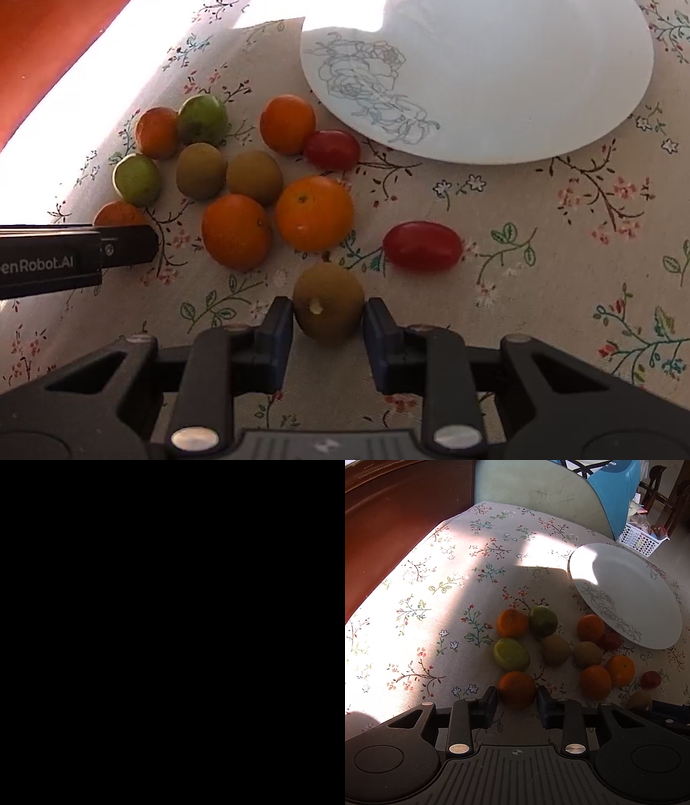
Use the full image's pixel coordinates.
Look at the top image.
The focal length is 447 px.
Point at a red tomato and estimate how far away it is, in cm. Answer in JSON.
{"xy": [332, 150], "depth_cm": 20.6}
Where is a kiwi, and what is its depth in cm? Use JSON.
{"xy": [327, 300], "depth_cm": 14.0}
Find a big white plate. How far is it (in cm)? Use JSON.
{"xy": [482, 40], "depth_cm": 22.7}
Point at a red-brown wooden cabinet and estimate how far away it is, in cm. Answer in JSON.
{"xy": [2, 29], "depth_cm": 29.1}
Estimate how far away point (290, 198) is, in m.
0.18
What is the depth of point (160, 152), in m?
0.24
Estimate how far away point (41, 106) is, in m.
0.34
